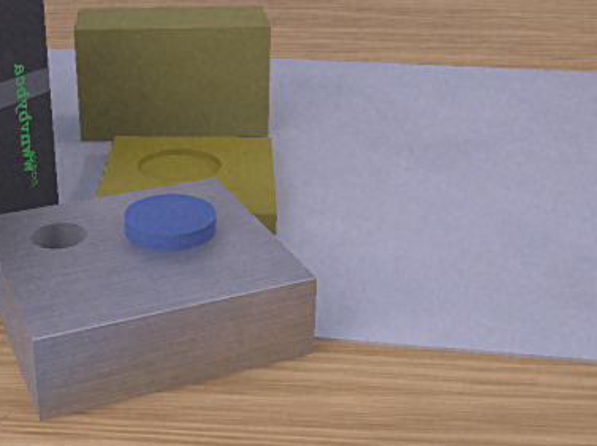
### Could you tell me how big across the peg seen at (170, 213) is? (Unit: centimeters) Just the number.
3

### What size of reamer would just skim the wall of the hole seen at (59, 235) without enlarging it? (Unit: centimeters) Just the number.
2

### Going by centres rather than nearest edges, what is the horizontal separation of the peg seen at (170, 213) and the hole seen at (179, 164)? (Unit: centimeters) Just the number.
11

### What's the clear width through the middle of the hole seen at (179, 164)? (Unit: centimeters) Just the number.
4

